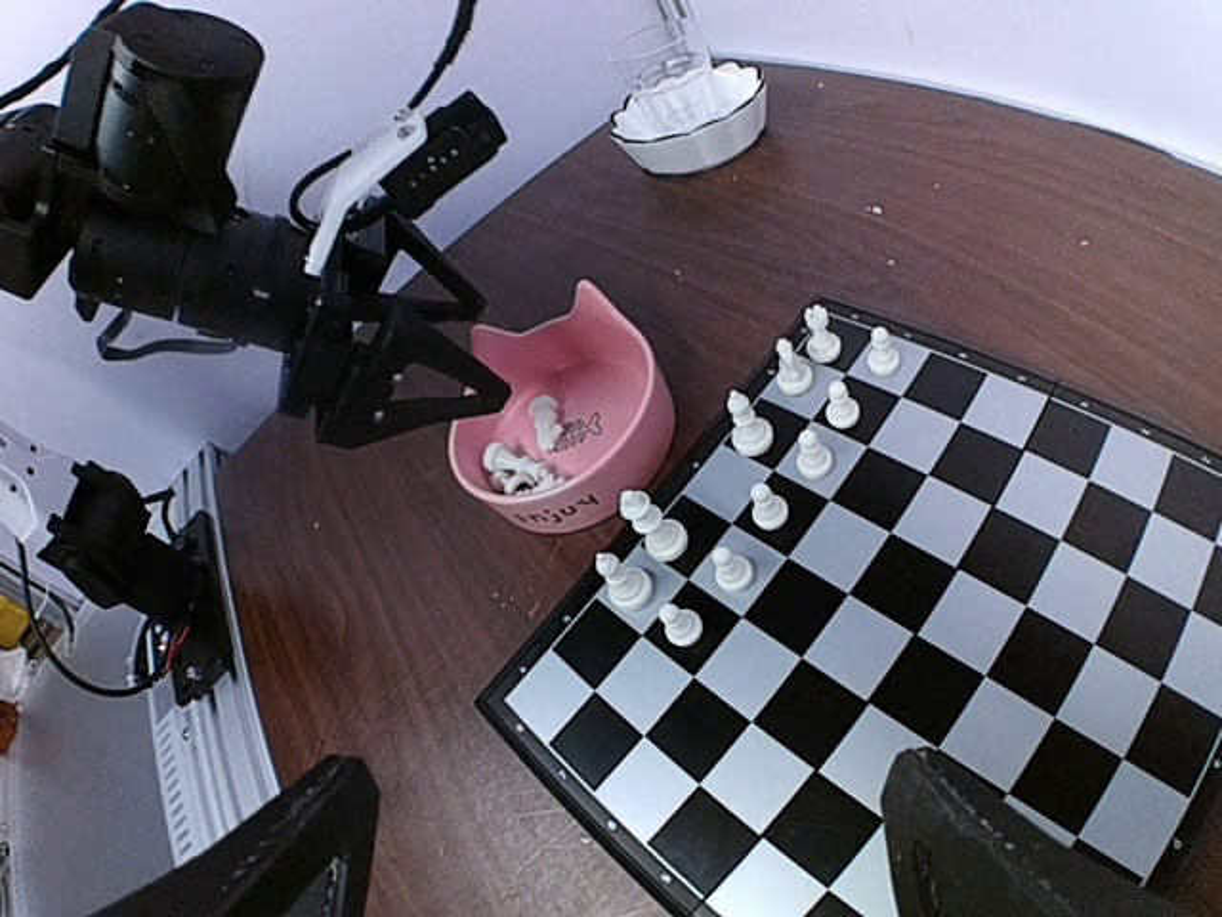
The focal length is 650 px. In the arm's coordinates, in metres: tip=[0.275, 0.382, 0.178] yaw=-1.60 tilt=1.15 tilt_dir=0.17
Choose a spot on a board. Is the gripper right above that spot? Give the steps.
Board: pixel (990, 593)
Going straight down, the gripper lands at: (800, 846)
Gap right in the image ≈ 0.088 m
Gap up in the image ≈ 0.080 m
Image right, in the arm's axes = (cos(yaw), sin(yaw)) = (cos(-1.60), sin(-1.60)) = (-0.029, -1.000)
Image up, in the arm's axes = (-sin(yaw), cos(yaw)) = (1.000, -0.029)
Move = gap right × image right + gap up × image up = 0.088 × (-0.029, -1.000) + 0.080 × (1.000, -0.029) = (0.077, -0.090) m
Goal = tip + move = (0.275, 0.382) + (0.077, -0.090) = (0.352, 0.292) m
Length of the move = √(0.077² + (-0.090)²) = 0.118 m
Lined up (within 0.02 m)? 0.118 ≥ 0.02, so no
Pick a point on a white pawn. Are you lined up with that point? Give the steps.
White pawn: pixel (884, 358)
Going straight down, the gripper lands at: (800, 846)
Gap right in the image ≈ 0.077 m
Gap up in the image ≈ 0.203 m
Image right, in the arm's axes = (cos(yaw), sin(yaw)) = (cos(-1.60), sin(-1.60)) = (-0.029, -1.000)
Image up, in the arm's axes = (-sin(yaw), cos(yaw)) = (1.000, -0.029)
Move = gap right × image right + gap up × image up = 0.077 × (-0.029, -1.000) + 0.203 × (1.000, -0.029) = (0.201, -0.083) m
Goal = tip + move = (0.275, 0.382) + (0.201, -0.083) = (0.476, 0.299) m
Length of the move = √(0.201² + (-0.083)²) = 0.217 m
Lined up (within 0.02 m)? 0.217 ≥ 0.02, so no
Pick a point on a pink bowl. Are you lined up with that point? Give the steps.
Pink bowl: pixel (583, 358)
Going straight down, the gripper lands at: (800, 846)
Gap right in the image ≈ -0.089 m
Gap up in the image ≈ 0.282 m
Image right, in the arm's axes = (cos(yaw), sin(yaw)) = (cos(-1.60), sin(-1.60)) = (-0.029, -1.000)
Image up, in the arm's axes = (-sin(yaw), cos(yaw)) = (1.000, -0.029)
Move = gap right × image right + gap up × image up = -0.089 × (-0.029, -1.000) + 0.282 × (1.000, -0.029) = (0.285, 0.081) m
Goal = tip + move = (0.275, 0.382) + (0.285, 0.081) = (0.560, 0.463) m
Length of the move = √(0.285² + 0.081²) = 0.296 m
Lined up (within 0.02 m)? 0.296 ≥ 0.02, so no
